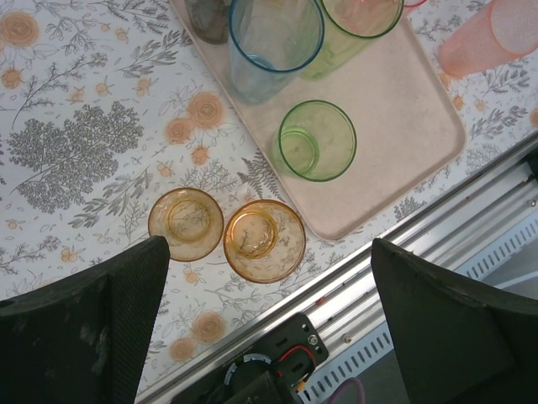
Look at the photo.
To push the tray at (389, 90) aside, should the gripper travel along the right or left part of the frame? Right
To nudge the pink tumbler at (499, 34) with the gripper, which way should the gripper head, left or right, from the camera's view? Right
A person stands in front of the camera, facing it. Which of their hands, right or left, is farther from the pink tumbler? Right
